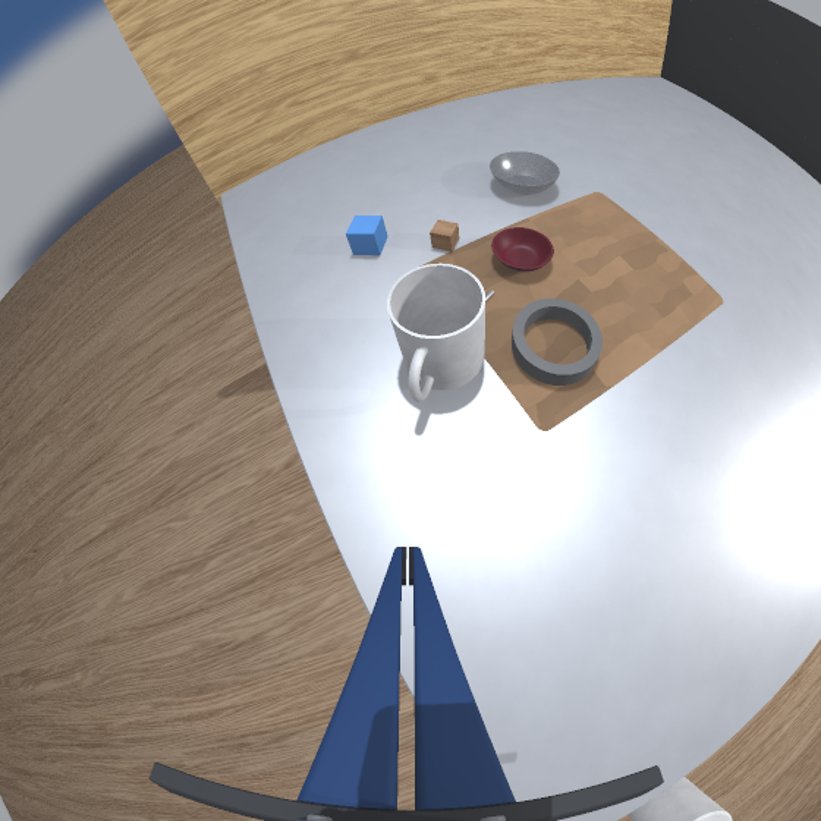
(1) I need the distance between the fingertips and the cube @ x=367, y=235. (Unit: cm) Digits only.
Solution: 43.9
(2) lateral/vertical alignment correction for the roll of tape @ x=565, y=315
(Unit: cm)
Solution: 17.9 to the right / 5.2 up
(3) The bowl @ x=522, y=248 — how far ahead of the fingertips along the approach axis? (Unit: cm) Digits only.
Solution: 40.3
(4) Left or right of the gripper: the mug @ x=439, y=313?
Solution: right
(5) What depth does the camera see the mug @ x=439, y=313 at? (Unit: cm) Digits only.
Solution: 42.5
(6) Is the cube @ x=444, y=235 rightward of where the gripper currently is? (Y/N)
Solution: Y
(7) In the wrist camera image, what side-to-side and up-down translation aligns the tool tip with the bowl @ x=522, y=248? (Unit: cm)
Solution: 15.1 to the right / 12.9 up
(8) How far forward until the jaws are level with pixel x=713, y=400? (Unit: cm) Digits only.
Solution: 21.5
